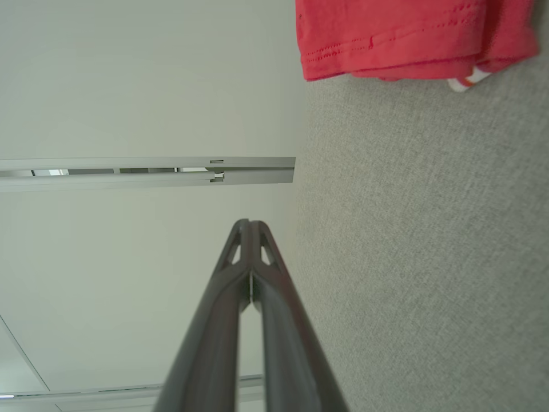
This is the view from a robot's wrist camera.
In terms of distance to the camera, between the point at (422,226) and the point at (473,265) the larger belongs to the point at (422,226).
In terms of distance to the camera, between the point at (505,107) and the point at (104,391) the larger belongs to the point at (104,391).
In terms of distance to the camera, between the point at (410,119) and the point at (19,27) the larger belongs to the point at (19,27).
